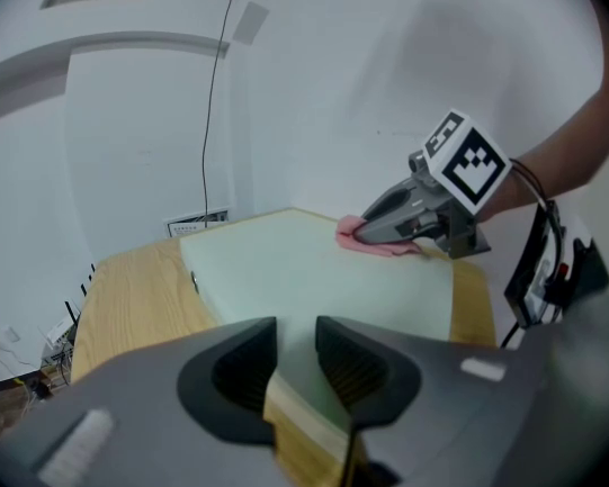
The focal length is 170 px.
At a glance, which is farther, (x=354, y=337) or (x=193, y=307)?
(x=193, y=307)

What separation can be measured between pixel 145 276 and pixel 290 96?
66.1cm

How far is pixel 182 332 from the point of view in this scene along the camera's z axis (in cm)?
15.4

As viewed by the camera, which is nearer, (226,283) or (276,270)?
(226,283)

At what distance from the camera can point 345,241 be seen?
0.761 feet

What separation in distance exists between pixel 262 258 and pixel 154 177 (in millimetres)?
669

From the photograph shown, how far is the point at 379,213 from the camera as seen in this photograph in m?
0.231

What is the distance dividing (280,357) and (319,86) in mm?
624

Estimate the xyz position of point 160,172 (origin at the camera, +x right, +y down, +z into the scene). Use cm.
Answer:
(-56.5, -27.6, 50.5)

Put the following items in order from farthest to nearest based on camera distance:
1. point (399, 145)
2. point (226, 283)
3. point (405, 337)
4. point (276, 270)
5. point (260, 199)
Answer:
point (260, 199), point (399, 145), point (276, 270), point (226, 283), point (405, 337)

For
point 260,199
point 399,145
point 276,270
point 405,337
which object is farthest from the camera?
point 260,199

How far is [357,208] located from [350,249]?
0.269 metres

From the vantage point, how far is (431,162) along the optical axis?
0.131 meters

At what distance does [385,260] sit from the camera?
0.688 feet

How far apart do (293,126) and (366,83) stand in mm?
276

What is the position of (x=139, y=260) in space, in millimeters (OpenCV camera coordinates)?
(-335, 40, 258)

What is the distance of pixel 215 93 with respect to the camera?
1.686 feet

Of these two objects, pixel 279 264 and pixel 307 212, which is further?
pixel 307 212

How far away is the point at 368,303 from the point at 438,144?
0.170m

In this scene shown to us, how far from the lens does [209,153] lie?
2.016 feet

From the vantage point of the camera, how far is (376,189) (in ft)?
1.335

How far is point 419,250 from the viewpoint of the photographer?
22.9 centimetres

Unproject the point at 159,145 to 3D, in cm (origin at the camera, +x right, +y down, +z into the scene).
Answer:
(-55.4, -37.3, 46.1)
